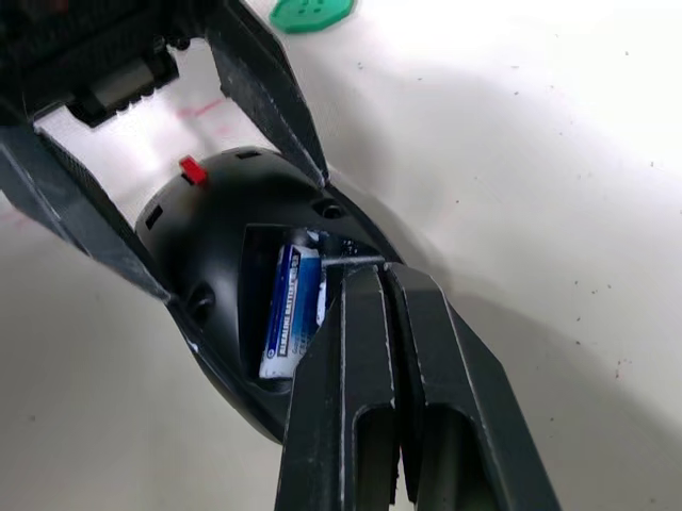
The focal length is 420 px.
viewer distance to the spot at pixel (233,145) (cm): 16.7
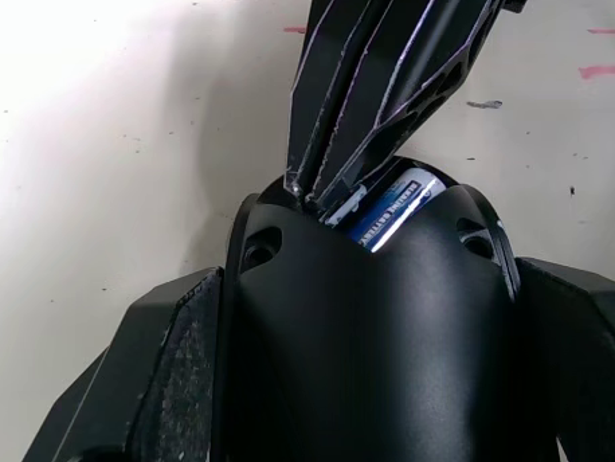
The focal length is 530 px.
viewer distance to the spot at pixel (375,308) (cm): 8.5
